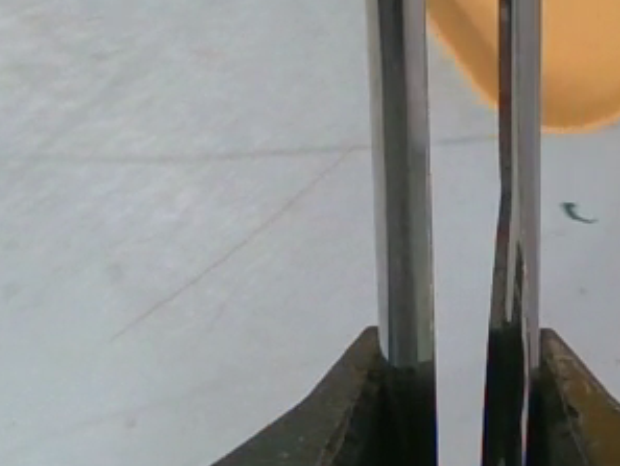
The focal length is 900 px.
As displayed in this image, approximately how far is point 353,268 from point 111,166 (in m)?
0.09

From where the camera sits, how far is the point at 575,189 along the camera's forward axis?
11.55 inches

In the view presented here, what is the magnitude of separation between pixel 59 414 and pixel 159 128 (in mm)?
123

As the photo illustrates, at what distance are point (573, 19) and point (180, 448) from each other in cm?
21.5

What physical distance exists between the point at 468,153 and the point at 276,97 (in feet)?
0.21

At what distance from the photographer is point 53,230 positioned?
32.3 cm

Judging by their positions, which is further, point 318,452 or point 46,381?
point 46,381

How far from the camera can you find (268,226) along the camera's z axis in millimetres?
313

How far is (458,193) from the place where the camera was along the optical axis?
299 mm

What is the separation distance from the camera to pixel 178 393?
1.136ft

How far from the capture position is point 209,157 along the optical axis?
1.002 ft

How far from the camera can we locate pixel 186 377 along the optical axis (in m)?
0.34

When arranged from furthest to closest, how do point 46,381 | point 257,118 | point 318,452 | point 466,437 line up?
point 46,381, point 466,437, point 257,118, point 318,452

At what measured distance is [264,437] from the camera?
101 mm

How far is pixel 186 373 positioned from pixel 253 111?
4.10 inches

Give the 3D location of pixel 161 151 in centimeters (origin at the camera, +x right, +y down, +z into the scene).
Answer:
(-4.7, -2.7, 30.6)

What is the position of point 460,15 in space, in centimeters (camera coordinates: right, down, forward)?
(4.6, -6.7, 27.2)

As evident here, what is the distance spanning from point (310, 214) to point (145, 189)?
2.16 inches

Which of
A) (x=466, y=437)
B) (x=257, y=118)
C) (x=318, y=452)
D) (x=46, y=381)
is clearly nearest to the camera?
(x=318, y=452)

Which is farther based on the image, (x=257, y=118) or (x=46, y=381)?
(x=46, y=381)

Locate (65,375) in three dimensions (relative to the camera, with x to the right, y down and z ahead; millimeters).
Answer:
(-87, 52, 348)

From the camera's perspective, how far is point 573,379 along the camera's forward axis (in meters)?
0.11
